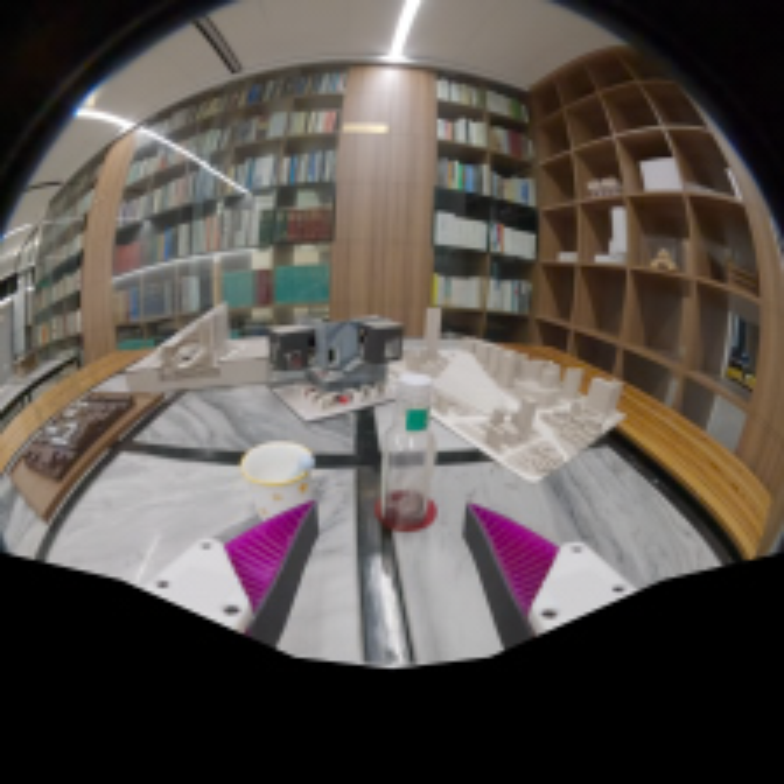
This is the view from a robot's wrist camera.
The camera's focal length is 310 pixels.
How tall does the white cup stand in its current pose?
~10.0 cm.
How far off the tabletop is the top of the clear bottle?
~20.8 cm.
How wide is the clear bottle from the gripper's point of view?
~6.1 cm.
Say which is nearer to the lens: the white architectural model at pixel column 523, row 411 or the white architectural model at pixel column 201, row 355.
The white architectural model at pixel column 523, row 411.
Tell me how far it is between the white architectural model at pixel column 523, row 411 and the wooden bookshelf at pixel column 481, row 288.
~197.8 cm.
